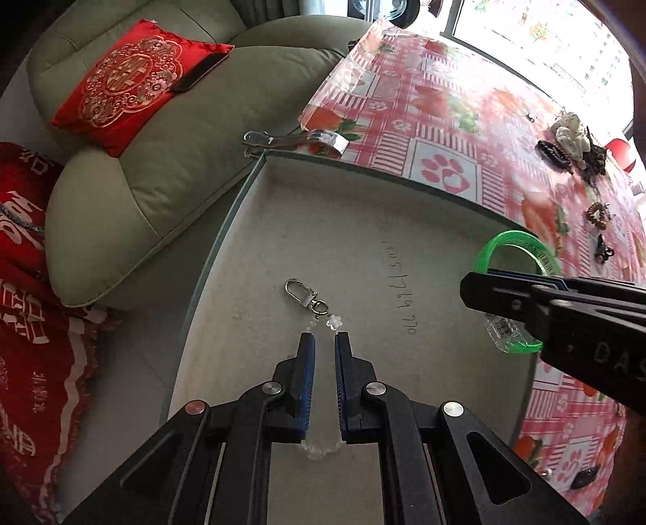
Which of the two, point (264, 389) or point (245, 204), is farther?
point (245, 204)

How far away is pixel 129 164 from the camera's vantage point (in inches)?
13.43

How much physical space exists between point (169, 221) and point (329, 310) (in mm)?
342

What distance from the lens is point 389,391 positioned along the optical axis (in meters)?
0.07

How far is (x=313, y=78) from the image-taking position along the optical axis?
380mm

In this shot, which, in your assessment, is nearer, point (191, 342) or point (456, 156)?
point (191, 342)

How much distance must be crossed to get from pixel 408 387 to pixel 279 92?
0.49 metres

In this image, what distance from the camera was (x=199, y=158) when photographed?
0.34 m

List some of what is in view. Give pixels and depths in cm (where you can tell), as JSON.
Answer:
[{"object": "green sofa", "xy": [182, 154], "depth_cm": 32.9}, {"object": "red cushion", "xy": [133, 81]}, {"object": "grey tray", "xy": [363, 210], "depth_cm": 16.9}, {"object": "silver clasp", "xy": [307, 297], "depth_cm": 15.2}]

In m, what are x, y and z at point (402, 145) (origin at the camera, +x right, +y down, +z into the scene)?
(0.070, -0.119, 0.198)

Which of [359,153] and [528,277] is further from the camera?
[359,153]

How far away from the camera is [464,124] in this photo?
21.0 cm

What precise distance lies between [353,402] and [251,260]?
0.12 metres

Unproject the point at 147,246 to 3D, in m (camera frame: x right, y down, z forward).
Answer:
(-0.294, -0.048, 0.335)

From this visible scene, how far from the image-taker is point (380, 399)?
0.07 m

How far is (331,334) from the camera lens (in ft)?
0.48

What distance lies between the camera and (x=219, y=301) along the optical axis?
142mm

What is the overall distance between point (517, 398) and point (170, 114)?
2.139ft
